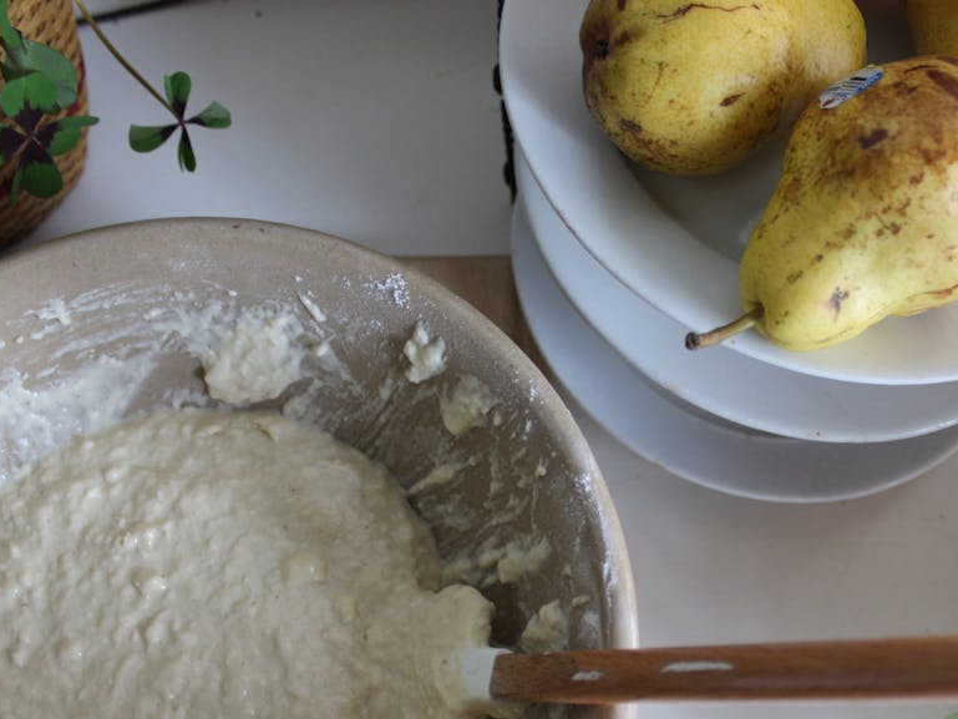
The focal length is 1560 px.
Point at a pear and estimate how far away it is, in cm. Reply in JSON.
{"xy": [891, 204], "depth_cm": 45.7}
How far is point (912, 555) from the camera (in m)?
0.580
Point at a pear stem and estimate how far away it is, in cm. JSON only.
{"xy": [724, 330], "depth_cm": 47.1}
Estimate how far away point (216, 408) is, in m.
0.563
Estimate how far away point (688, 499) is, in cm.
58.5
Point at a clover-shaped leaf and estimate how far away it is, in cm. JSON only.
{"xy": [181, 122], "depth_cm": 57.0}
